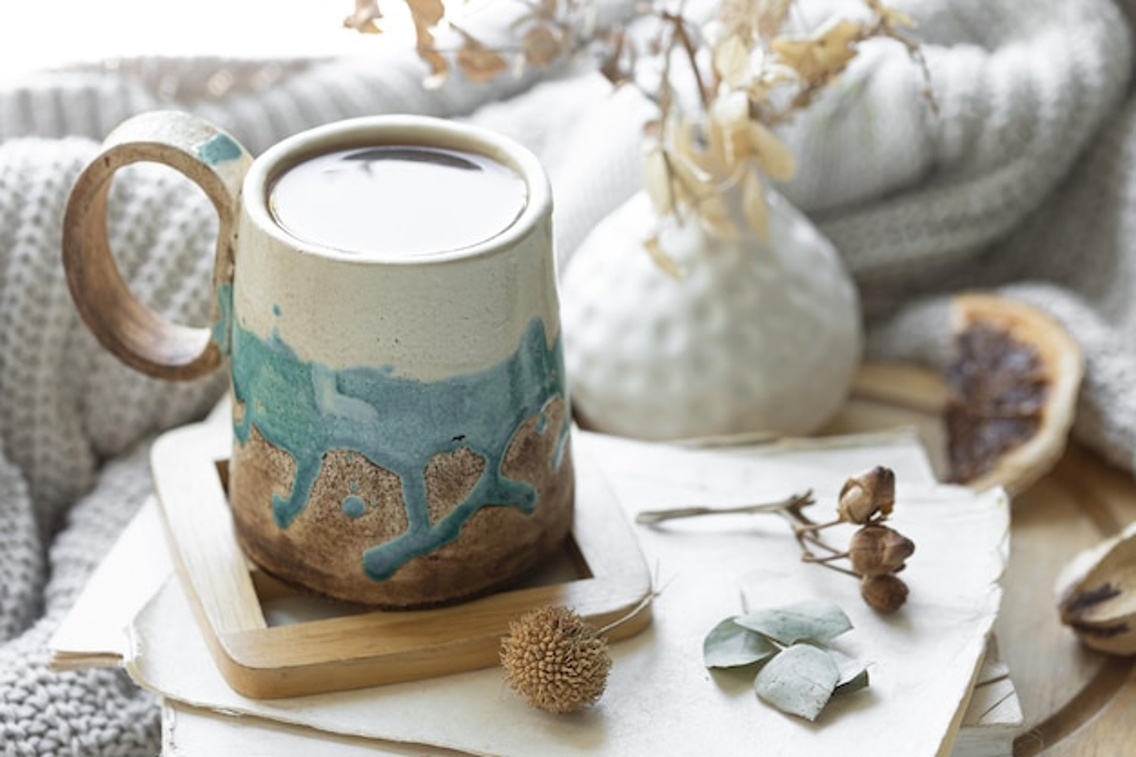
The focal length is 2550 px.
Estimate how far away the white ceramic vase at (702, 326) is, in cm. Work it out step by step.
Opposite edges: (562, 315), (859, 315)
Physical size ~ 8.9 cm
Size in the image = 859 - 562 = 297 px
Distance = focal length * physical size / size in the image = 2550 * 8.9 / 297 = 76.4 cm
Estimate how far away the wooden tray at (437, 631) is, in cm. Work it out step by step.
Opposite edges: (178, 572), (621, 508)
Physical size ~ 11.3 cm
Size in the image = sqrt((621 - 178)**2 + (572 - 508)**2) = 448 px
Distance = focal length * physical size / size in the image = 2550 * 11.3 / 448 = 64.3 cm
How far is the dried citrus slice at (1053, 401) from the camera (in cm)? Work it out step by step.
Opposite edges: (1012, 298), (1012, 497)
Physical size ~ 6.2 cm
Size in the image = 497 - 298 = 199 px
Distance = focal length * physical size / size in the image = 2550 * 6.2 / 199 = 79.4 cm
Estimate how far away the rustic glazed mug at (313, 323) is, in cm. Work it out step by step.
Opposite edges: (75, 308), (560, 308)
Physical size ~ 11.9 cm
Size in the image = 560 - 75 = 485 px
Distance = focal length * physical size / size in the image = 2550 * 11.9 / 485 = 62.6 cm
